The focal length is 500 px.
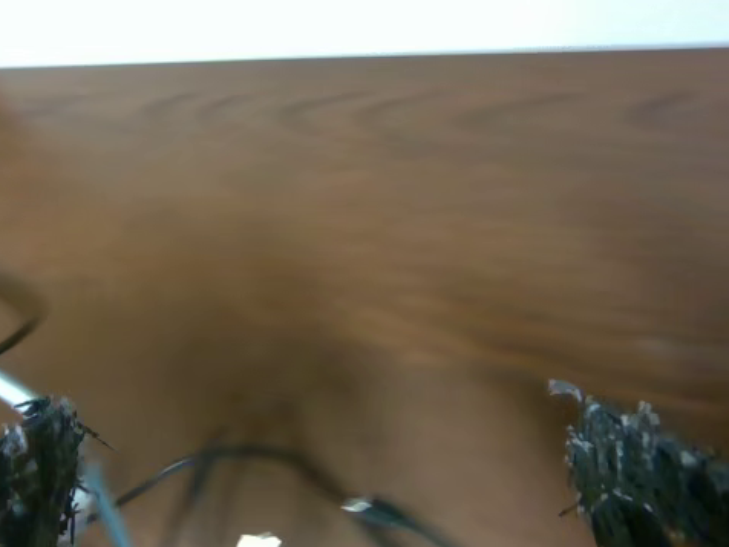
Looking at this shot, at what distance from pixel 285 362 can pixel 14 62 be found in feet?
2.667

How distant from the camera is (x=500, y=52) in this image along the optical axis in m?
0.521

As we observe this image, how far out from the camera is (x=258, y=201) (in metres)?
0.470

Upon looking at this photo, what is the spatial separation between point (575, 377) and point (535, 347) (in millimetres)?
30

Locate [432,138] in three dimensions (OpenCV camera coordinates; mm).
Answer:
(62, -125, 470)

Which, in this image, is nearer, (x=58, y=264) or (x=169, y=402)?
(x=169, y=402)

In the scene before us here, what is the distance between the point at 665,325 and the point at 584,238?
0.080 meters

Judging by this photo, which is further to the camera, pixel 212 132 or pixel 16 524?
pixel 212 132

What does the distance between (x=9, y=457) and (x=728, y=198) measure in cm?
44.0

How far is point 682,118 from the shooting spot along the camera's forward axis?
42.3 cm

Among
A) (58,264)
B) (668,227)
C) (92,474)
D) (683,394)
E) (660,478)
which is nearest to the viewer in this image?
(660,478)

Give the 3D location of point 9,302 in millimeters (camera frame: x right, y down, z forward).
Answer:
(-356, 29, 462)

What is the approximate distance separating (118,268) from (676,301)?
0.452 metres

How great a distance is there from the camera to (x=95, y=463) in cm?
34.8

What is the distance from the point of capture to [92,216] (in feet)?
1.671

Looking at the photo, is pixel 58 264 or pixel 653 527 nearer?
pixel 653 527

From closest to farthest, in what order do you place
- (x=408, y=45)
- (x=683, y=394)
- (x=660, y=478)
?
(x=660, y=478) → (x=683, y=394) → (x=408, y=45)

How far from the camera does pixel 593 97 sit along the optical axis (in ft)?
1.501

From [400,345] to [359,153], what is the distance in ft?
0.683

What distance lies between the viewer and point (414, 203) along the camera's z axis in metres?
0.430

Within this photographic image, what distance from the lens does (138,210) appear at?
1.640ft

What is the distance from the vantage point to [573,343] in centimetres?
33.5

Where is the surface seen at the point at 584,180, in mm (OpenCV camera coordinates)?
(171, -73, 408)
